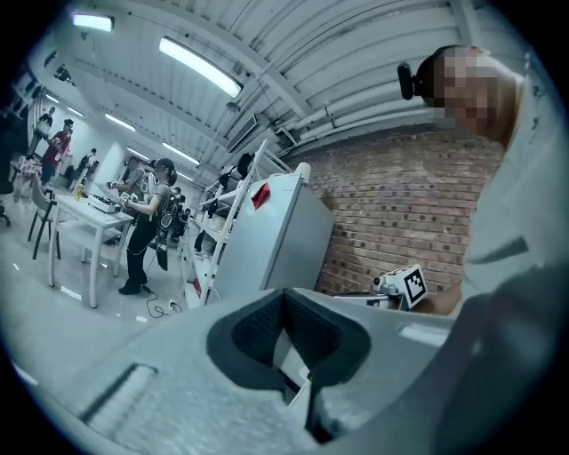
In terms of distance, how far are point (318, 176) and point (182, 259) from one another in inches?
99.68

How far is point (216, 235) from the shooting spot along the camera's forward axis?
1110 millimetres

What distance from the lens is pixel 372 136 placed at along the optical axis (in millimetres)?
1115

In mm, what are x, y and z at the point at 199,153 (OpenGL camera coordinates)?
(-2610, 2230, -3432)

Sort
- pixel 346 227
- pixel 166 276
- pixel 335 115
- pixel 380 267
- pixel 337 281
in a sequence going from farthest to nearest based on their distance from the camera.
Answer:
pixel 166 276 > pixel 335 115 > pixel 346 227 > pixel 337 281 > pixel 380 267

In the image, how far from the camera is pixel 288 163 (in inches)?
79.58

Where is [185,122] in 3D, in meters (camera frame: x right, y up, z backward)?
(-1.985, 2.077, -1.917)

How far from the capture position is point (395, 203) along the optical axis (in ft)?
2.649

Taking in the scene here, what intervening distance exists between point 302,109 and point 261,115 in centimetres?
67.0

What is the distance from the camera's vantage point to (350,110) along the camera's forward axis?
3.717 ft

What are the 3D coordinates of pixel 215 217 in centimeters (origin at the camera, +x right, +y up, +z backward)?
(-89.4, 10.8, -162.6)

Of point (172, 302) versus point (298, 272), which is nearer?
point (298, 272)

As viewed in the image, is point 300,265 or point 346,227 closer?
point 300,265

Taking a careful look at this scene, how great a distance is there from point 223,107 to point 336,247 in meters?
2.714

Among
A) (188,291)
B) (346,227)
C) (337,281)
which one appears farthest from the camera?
(188,291)

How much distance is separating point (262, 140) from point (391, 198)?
1.960m

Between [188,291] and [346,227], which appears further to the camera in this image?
[188,291]

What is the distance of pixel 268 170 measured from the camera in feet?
4.596

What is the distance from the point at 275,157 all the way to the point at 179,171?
4991mm

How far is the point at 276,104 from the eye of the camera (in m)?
1.515

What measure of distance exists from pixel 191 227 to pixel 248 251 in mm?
2040

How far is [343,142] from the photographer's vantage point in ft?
4.485

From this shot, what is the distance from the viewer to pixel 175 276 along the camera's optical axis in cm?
186.1
